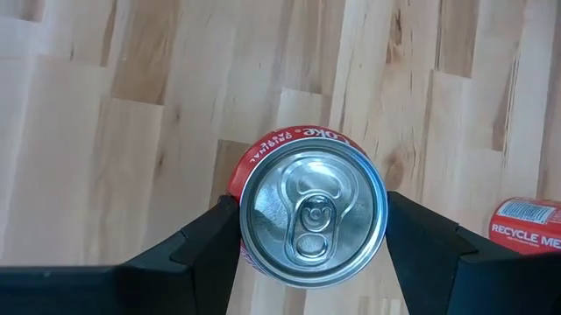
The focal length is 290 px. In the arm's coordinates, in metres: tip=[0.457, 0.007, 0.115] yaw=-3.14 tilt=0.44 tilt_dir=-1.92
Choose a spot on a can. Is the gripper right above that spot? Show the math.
Can: pixel (307, 187)
Going straight down, the gripper lands at: (308, 209)
Offset right in the image ≈ -0.003 m
Offset up in the image ≈ 0.009 m
Image right, in the arm's axes = (cos(yaw), sin(yaw)) = (cos(-3.14), sin(-3.14)) = (-1.000, -0.002)
Image up, in the arm's axes = (-sin(yaw), cos(yaw)) = (0.002, -1.000)
Move = offset right × image right + offset up × image up = -0.003 × (-1.000, -0.002) + 0.009 × (0.002, -1.000) = (0.003, -0.009) m
New position = tip + move = (0.457, 0.007) + (0.003, -0.009) = (0.460, -0.002) m
Length of the move = √(0.003² + (-0.009)²) = 0.009 m
Lined up (within 0.02 m)? 0.009 < 0.02, so yes
